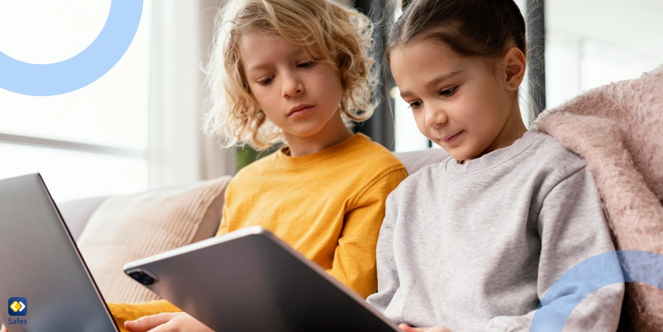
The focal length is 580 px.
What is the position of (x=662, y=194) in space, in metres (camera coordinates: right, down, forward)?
(0.45, 0.04, 0.79)

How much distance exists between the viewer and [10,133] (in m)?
2.58

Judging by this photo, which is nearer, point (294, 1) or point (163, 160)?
point (294, 1)

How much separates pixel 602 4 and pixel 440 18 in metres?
2.54

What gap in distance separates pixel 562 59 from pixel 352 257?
8.30ft

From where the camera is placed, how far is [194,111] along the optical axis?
10.9ft

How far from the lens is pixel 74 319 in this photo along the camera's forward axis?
2.63ft

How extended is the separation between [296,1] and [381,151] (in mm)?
401

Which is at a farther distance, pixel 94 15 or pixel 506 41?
pixel 94 15

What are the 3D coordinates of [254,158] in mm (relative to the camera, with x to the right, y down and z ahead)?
(-436, -41, 3299)

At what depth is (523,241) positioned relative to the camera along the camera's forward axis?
796 millimetres

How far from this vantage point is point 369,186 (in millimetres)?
1146

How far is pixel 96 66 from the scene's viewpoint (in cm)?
294

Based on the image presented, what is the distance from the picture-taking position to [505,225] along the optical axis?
82 cm

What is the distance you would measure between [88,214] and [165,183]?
1.51m

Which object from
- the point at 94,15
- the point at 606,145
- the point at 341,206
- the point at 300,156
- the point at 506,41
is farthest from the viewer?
the point at 94,15

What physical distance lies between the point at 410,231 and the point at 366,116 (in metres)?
0.70

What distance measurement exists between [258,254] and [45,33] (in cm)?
264

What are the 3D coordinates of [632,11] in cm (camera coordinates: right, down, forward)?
(153, -79, 296)

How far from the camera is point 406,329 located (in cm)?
79

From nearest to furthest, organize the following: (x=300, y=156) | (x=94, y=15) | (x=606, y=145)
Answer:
(x=606, y=145)
(x=300, y=156)
(x=94, y=15)

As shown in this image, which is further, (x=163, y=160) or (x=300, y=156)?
(x=163, y=160)

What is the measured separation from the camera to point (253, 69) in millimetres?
1280
